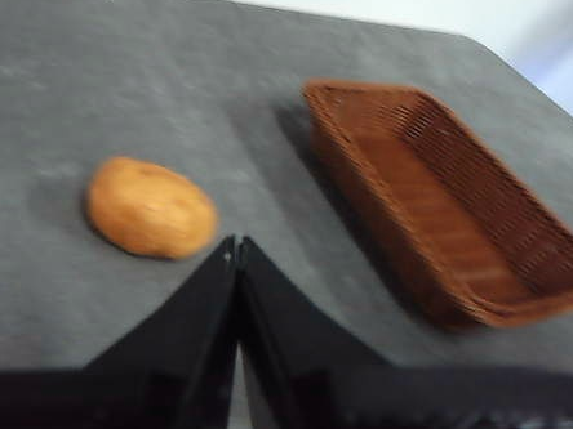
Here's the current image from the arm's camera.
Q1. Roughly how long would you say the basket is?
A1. ~28.9 cm

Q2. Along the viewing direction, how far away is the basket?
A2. ~55.8 cm

